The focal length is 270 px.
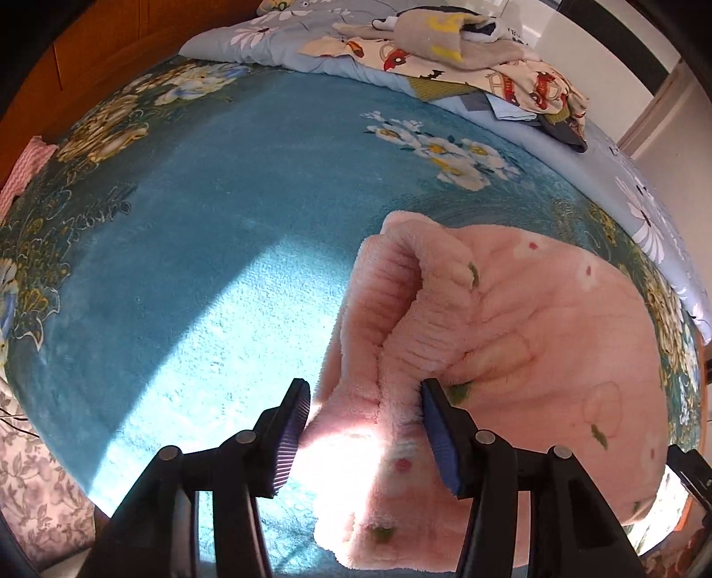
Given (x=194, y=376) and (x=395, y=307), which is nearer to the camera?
(x=395, y=307)

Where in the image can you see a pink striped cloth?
(25, 169)

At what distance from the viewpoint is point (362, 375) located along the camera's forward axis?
0.10 metres

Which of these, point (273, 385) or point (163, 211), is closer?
point (273, 385)

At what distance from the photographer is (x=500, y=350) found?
11.2 cm

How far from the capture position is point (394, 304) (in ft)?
0.35

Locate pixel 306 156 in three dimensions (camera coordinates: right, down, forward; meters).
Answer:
(-0.057, -0.164, 0.249)

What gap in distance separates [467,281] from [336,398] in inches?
2.68

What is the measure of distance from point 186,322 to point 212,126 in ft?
0.88

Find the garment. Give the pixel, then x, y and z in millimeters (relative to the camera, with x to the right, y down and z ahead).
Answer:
(490, 356), at (57, 19, 110)

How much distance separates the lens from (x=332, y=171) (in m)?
0.24

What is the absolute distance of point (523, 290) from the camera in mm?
116

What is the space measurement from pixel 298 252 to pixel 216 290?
6.9 centimetres

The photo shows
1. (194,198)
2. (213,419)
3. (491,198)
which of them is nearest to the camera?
(213,419)

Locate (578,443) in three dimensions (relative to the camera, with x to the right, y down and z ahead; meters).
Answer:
(0.119, 0.072, 0.101)

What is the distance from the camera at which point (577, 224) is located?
302 millimetres

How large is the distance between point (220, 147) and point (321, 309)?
230 mm

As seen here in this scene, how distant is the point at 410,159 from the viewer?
277 millimetres

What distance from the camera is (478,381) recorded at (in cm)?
11.1
